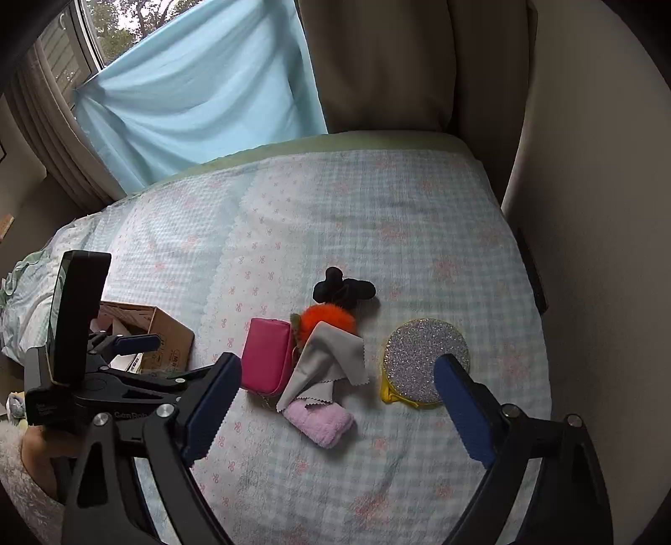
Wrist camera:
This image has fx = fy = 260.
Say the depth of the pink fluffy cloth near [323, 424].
25.2 centimetres.
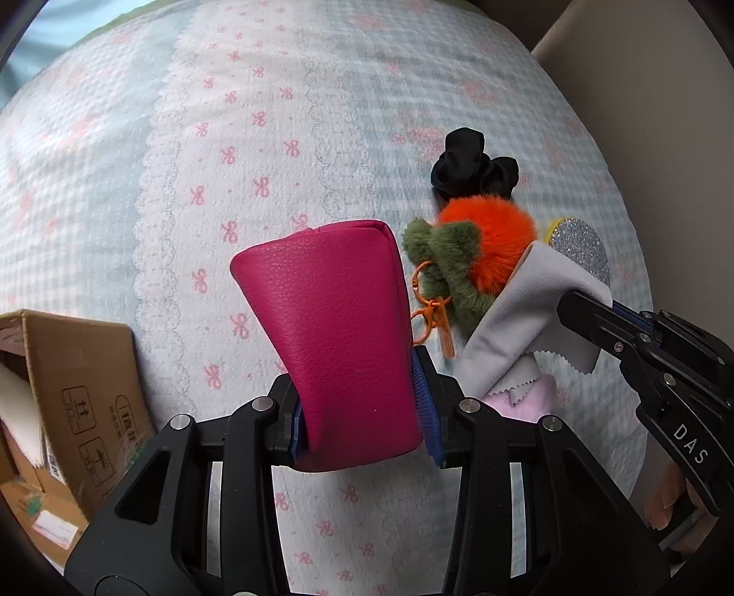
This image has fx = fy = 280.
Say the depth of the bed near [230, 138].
17.2 centimetres.
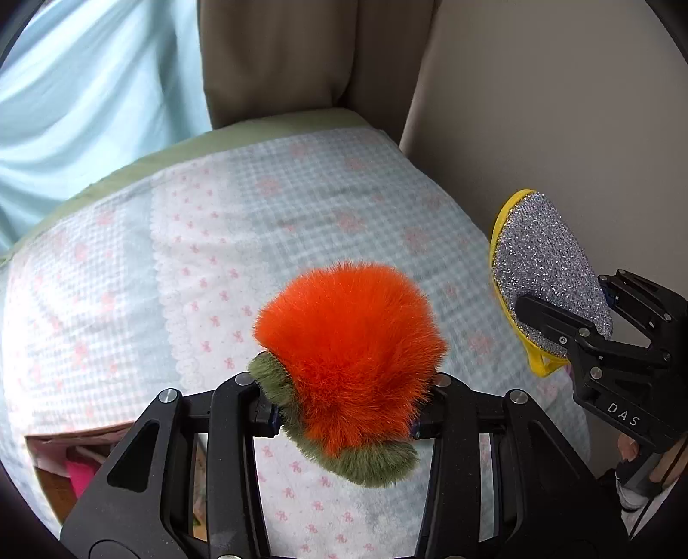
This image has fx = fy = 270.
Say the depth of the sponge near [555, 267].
11.3 centimetres.
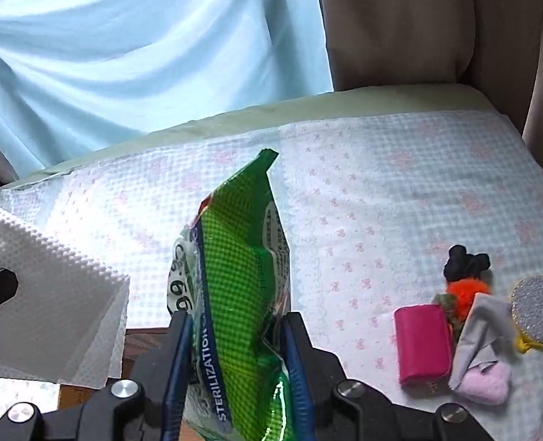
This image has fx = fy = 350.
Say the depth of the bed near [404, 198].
56.4 centimetres.
